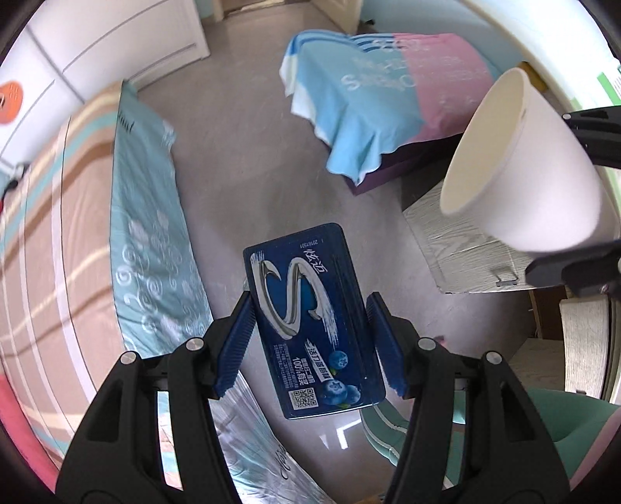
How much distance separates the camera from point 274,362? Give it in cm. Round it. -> approx. 10 cm
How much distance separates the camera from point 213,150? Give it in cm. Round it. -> approx. 87 cm
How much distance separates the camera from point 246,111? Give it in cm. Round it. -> approx. 92 cm
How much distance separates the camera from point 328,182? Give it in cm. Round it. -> approx. 86 cm
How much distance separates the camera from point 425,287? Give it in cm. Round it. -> approx. 80 cm
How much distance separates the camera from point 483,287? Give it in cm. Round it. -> approx. 54 cm
